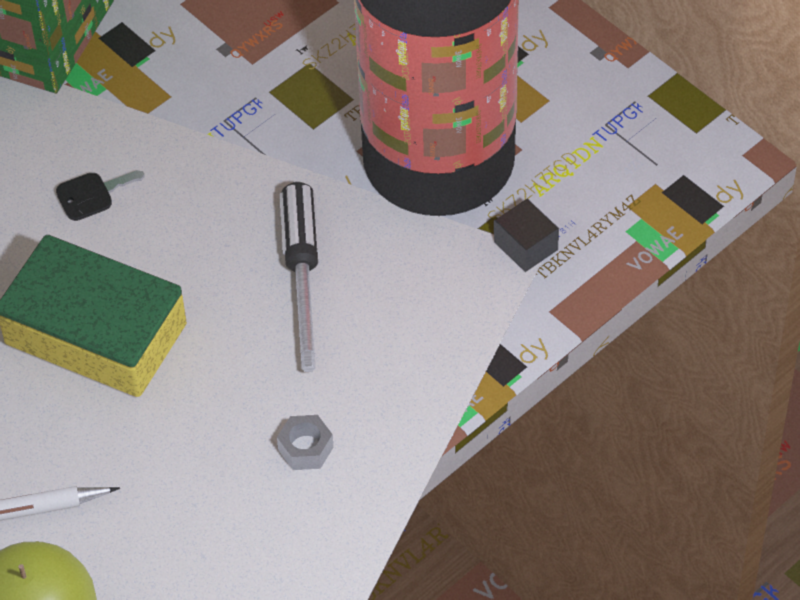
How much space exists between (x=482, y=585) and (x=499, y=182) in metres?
0.825

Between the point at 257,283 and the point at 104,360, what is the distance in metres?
0.108

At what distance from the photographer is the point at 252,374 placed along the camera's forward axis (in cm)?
144.2

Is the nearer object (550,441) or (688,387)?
(688,387)

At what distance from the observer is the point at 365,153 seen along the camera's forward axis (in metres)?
1.501

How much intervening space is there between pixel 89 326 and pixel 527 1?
356mm

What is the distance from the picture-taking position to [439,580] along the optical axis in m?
2.270

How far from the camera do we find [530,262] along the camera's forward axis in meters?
1.472

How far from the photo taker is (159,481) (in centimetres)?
140.4

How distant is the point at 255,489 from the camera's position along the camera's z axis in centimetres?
140.0

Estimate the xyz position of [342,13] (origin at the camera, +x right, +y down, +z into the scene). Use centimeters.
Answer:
(-3.5, -17.2, 159.0)

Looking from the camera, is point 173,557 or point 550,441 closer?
point 173,557

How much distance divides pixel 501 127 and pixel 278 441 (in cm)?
21.7

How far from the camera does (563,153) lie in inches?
60.05

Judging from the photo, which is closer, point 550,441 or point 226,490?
point 226,490

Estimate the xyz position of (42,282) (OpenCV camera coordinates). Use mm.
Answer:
(-194, -9, 1436)

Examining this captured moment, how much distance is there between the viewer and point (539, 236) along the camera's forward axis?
4.801 feet
